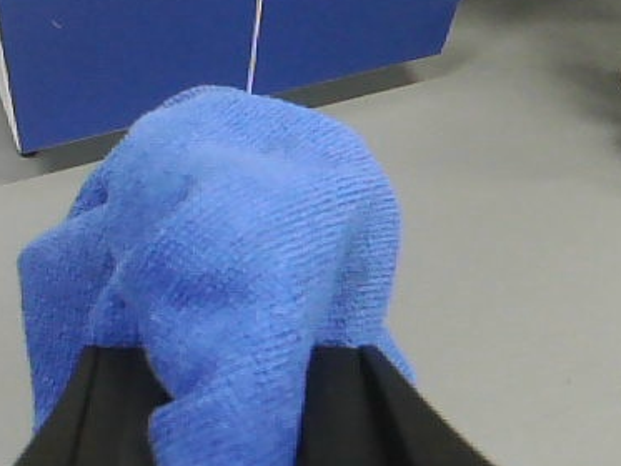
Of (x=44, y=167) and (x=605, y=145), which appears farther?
(x=605, y=145)

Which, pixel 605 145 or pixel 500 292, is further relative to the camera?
pixel 605 145

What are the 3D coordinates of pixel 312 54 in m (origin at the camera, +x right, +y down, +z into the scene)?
(0.003, -0.308, 1.412)

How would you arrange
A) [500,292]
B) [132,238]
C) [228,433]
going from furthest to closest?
[500,292]
[132,238]
[228,433]

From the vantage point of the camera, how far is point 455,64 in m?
1.693

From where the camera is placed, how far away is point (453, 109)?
5.265ft

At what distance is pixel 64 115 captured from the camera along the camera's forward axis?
1.250 metres

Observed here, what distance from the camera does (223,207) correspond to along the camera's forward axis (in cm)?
10.8

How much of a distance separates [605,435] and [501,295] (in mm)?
244

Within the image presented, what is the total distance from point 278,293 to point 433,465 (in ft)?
0.093

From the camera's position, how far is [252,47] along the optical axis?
1332mm

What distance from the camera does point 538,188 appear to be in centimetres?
149.3

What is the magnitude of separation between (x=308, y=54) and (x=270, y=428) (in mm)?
1356

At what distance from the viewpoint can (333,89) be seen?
1.595 m

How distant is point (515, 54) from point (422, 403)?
173.8 cm

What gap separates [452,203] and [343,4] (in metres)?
0.384

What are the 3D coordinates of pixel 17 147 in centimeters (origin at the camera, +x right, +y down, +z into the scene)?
(-46.3, -13.5, 126.8)

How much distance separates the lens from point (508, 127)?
159.1 cm

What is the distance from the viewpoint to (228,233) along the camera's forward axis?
10.6 cm

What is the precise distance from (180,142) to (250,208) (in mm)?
17

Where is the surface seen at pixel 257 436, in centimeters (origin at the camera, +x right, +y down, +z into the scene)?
(-0.6, 2.2, 9.2)

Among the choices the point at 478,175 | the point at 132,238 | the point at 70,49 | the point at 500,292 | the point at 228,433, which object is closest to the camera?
the point at 228,433

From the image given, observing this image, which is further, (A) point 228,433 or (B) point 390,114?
(B) point 390,114
